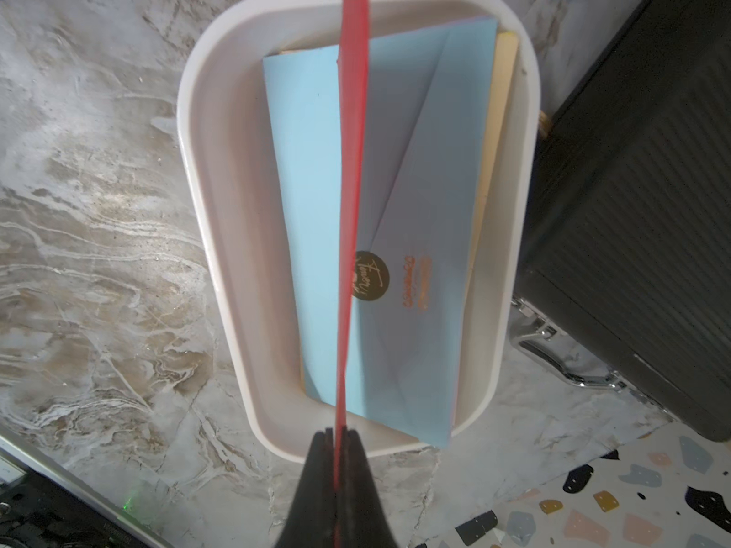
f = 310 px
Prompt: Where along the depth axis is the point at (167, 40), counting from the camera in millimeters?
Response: 158 mm

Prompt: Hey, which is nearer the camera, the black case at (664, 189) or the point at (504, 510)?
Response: the black case at (664, 189)

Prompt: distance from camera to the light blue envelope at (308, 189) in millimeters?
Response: 172 mm

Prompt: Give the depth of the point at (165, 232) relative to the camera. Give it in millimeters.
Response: 194 mm

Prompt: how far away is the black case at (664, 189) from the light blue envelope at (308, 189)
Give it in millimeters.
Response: 196 mm

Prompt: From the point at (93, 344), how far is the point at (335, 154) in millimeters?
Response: 222 mm

